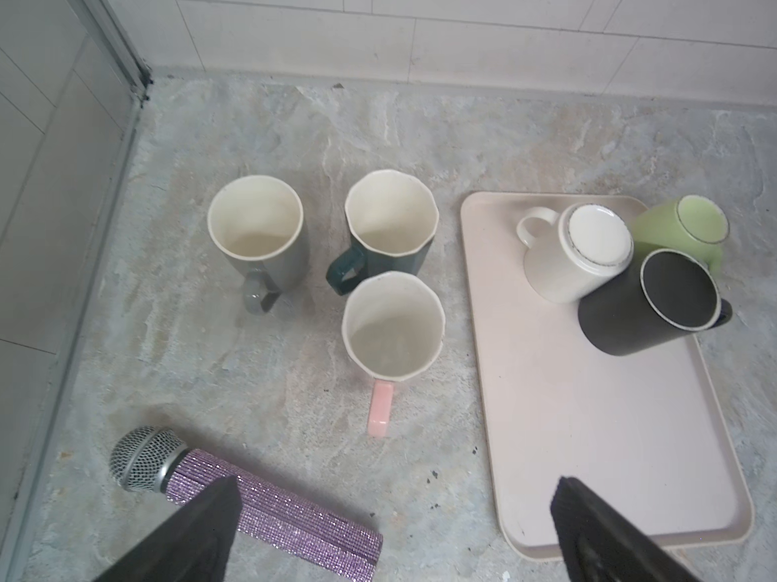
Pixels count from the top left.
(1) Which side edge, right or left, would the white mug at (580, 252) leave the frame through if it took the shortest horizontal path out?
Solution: right
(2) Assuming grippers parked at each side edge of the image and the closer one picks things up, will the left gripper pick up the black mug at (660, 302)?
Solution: no
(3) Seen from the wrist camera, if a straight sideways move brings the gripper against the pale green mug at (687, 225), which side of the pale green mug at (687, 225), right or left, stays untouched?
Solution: right
